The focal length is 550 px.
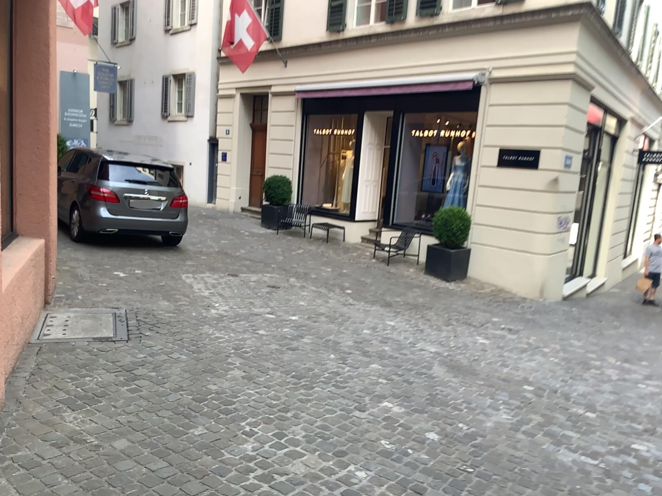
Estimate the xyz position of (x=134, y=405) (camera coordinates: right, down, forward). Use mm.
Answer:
(-1109, 914, 3199)

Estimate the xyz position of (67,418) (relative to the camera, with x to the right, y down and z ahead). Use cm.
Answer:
(-136, 90, 291)

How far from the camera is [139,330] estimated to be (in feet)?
15.2

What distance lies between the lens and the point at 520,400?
4293 mm

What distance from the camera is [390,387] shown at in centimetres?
409

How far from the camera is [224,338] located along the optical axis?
4.73 metres

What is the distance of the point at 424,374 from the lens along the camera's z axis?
4.56m

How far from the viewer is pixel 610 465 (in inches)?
131

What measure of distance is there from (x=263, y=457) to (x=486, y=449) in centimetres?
136

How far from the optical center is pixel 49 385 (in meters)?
3.29

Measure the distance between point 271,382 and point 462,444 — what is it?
1340mm

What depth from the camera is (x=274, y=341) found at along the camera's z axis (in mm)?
4844

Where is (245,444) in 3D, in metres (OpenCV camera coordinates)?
(-0.42, 1.03, 2.89)

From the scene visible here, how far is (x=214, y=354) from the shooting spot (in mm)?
4297

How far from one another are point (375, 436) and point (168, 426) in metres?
1.17
